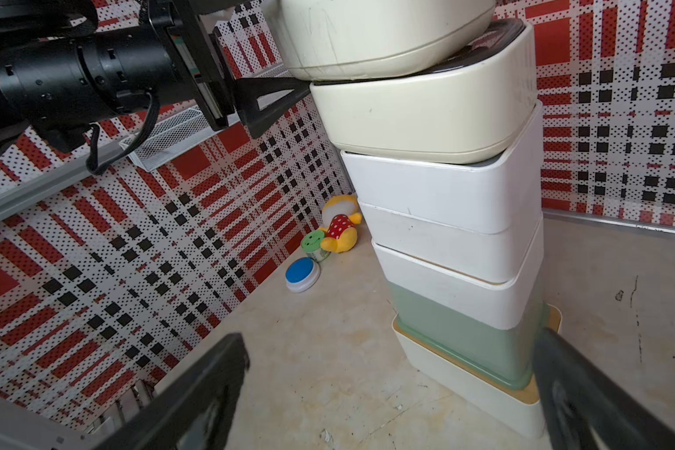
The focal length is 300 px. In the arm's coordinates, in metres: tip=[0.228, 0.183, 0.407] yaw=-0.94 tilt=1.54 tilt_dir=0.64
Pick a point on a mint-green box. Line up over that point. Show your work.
Mint-green box: at (460, 336)
Spot straight below the gripper: below the image
Offset right in the image ≈ 0.020 m
Offset up in the image ≈ 0.173 m
Image right, in the arm's axes = (cos(yaw), sin(yaw)) = (cos(-0.94), sin(-0.94)) = (0.590, -0.808)
Image up, in the arm's axes = (-sin(yaw), cos(yaw)) = (0.808, 0.590)
Move = offset right × image right + offset up × image up = 0.020 × (0.590, -0.808) + 0.173 × (0.808, 0.590) = (0.152, 0.086) m
Goal = tip + move = (0.228, 0.183) + (0.152, 0.086) = (0.380, 0.269) m
Distance to move = √(0.152² + 0.086²) = 0.175 m
Lined up before the move (within 0.02 m)? 0.175 ≥ 0.02, so no
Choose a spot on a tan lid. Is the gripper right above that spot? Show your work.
Tan lid: at (523, 393)
Spot straight below the gripper: below the image
Offset right in the image ≈ 0.074 m
Offset up in the image ≈ 0.132 m
Image right, in the arm's axes = (cos(yaw), sin(yaw)) = (cos(-0.94), sin(-0.94)) = (0.590, -0.808)
Image up, in the arm's axes = (-sin(yaw), cos(yaw)) = (0.808, 0.590)
Move = offset right × image right + offset up × image up = 0.074 × (0.590, -0.808) + 0.132 × (0.808, 0.590) = (0.150, 0.018) m
Goal = tip + move = (0.228, 0.183) + (0.150, 0.018) = (0.378, 0.201) m
Distance to move = √(0.150² + 0.018²) = 0.151 m
Lined up (within 0.02 m)? 0.151 ≥ 0.02, so no
